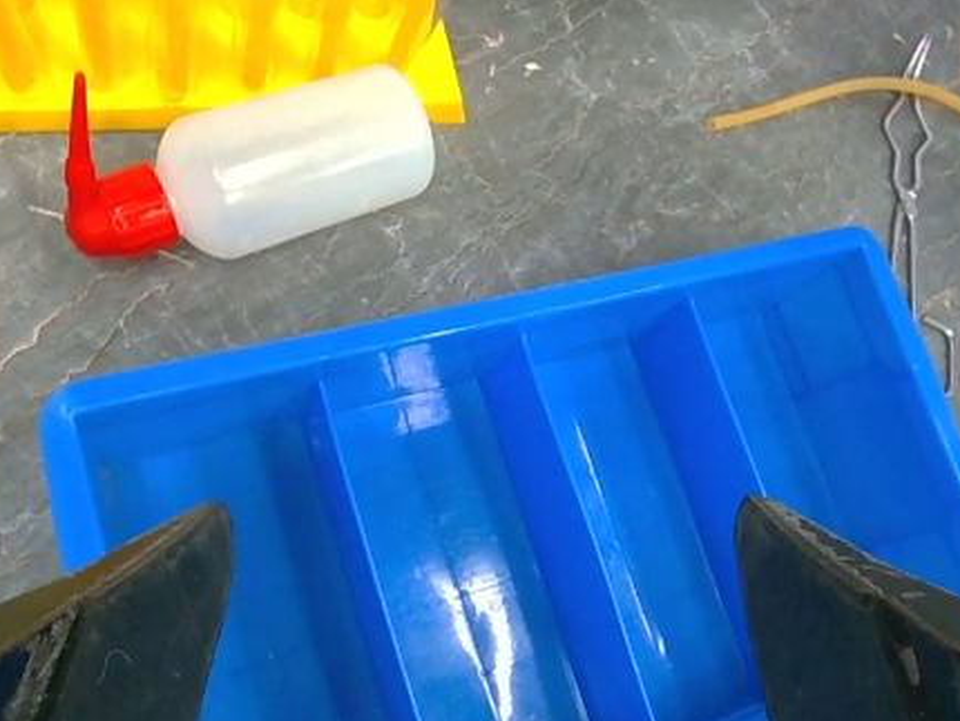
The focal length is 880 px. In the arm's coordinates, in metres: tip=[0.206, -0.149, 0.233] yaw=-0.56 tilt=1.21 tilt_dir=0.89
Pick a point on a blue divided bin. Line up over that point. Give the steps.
Blue divided bin: at (483, 693)
Where the gripper would land: (325, 621)
Error right in the picture ~ 0.066 m
Error up in the picture ~ -0.027 m
Picture right, in the arm's axes = (cos(yaw), sin(yaw)) = (cos(-0.56), sin(-0.56)) = (0.847, -0.531)
Picture up, in the arm's axes = (-sin(yaw), cos(yaw)) = (0.531, 0.847)
Move = error right * picture right + error up * picture up = 0.066 * (0.847, -0.531) + (-0.027) * (0.531, 0.847) = (0.042, -0.058) m
New position = tip + move = (0.206, -0.149) + (0.042, -0.058) = (0.248, -0.207) m
Length of the move = sqrt(0.042**2 + (-0.058)**2) = 0.072 m
Lined up to begin with (within 0.02 m)? 0.072 >= 0.02, so no
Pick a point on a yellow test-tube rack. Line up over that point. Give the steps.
Yellow test-tube rack: at (175, 34)
Where the gripper would land: (325, 621)
Error right in the picture ~ -0.080 m
Error up in the picture ~ 0.227 m
Picture right, in the arm's axes = (cos(yaw), sin(yaw)) = (cos(-0.56), sin(-0.56)) = (0.847, -0.531)
Picture up, in the arm's axes = (-sin(yaw), cos(yaw)) = (0.531, 0.847)
Move = error right * picture right + error up * picture up = -0.080 * (0.847, -0.531) + 0.227 * (0.531, 0.847) = (0.053, 0.235) m
New position = tip + move = (0.206, -0.149) + (0.053, 0.235) = (0.259, 0.086) m
Length of the move = sqrt(0.053**2 + 0.235**2) = 0.241 m
Lined up to begin with (within 0.02 m)? 0.241 >= 0.02, so no
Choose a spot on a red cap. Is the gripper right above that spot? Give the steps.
Red cap: at (119, 213)
Where the gripper would land: (325, 621)
Error right in the picture ~ -0.092 m
Error up in the picture ~ 0.147 m
Picture right, in the arm's axes = (cos(yaw), sin(yaw)) = (cos(-0.56), sin(-0.56)) = (0.847, -0.531)
Picture up, in the arm's axes = (-sin(yaw), cos(yaw)) = (0.531, 0.847)
Move = error right * picture right + error up * picture up = -0.092 * (0.847, -0.531) + 0.147 * (0.531, 0.847) = (0.000, 0.173) m
New position = tip + move = (0.206, -0.149) + (0.000, 0.173) = (0.206, 0.024) m
Length of the move = sqrt(0.000**2 + 0.173**2) = 0.173 m
Lined up (within 0.02 m)? 0.173 >= 0.02, so no
